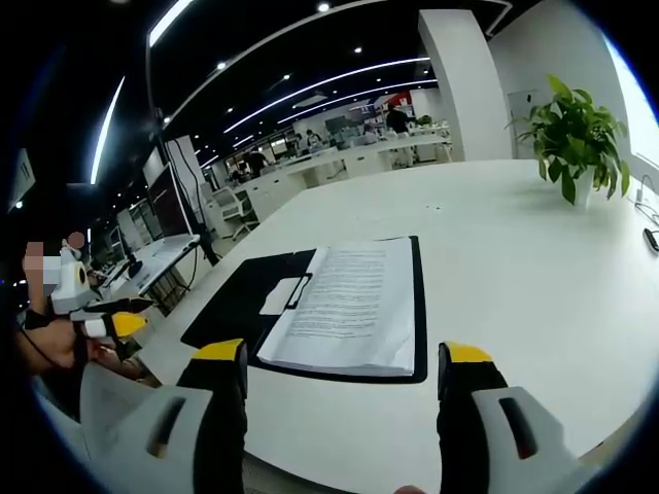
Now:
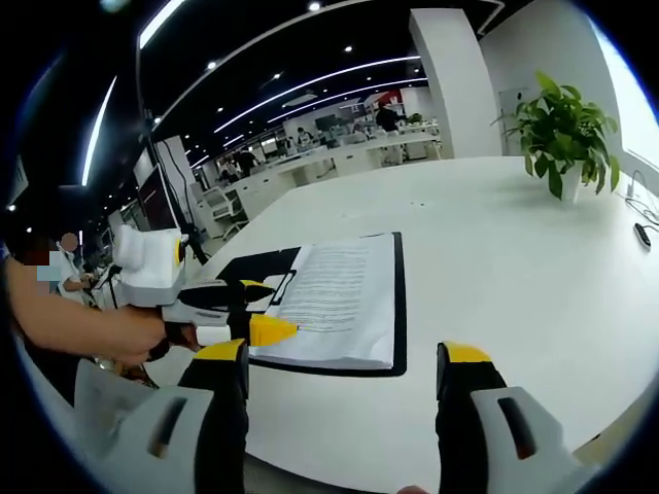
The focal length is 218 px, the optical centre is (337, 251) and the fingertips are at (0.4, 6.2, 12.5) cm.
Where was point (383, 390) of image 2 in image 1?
[403, 397]
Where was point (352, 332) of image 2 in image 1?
[373, 338]
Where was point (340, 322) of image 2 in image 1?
[360, 328]
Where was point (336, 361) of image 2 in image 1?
[356, 368]
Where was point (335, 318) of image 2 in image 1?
[354, 323]
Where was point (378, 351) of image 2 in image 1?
[400, 357]
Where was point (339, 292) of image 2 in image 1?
[357, 297]
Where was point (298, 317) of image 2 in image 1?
[315, 322]
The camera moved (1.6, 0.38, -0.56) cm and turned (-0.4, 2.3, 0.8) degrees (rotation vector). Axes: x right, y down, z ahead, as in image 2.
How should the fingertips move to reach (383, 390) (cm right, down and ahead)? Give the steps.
Same point in image 1: (403, 397)
Lens distortion: too large to triangulate
Depth by eye ~ 19.6 cm
Right of the camera ~ 4.9 cm
Down from the camera ~ 15.0 cm
Offset = (right, down, depth) - fingertips = (4.9, 15.0, 19.6) - (0.4, 6.2, 12.5) = (4.5, 8.8, 7.1) cm
Between the fingers? no
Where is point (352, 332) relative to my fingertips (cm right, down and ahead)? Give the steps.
Same point in image 1: (373, 338)
Lens distortion: too large to triangulate
Depth by eye ~ 26.1 cm
Right of the camera ~ 1.9 cm
Down from the camera ~ 10.3 cm
Offset = (right, down, depth) - fingertips = (1.9, 10.3, 26.1) - (0.4, 6.2, 12.5) = (1.5, 4.1, 13.6) cm
Between the fingers? no
